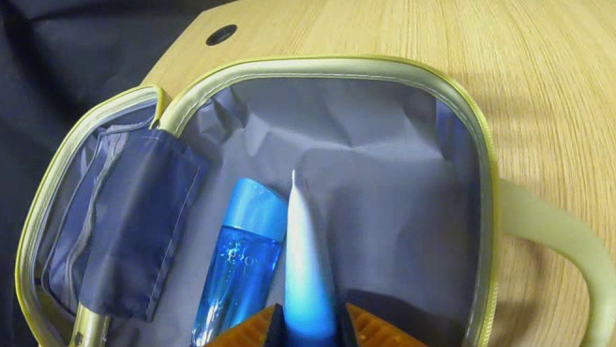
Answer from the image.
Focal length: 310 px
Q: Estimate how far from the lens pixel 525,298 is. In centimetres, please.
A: 15.5 centimetres
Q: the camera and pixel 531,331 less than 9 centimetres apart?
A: no
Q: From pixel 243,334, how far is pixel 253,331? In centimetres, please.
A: 0.5 centimetres
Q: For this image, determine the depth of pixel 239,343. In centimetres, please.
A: 10.2 centimetres
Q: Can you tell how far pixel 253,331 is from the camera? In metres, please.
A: 0.113 metres
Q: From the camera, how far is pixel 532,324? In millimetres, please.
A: 143 millimetres
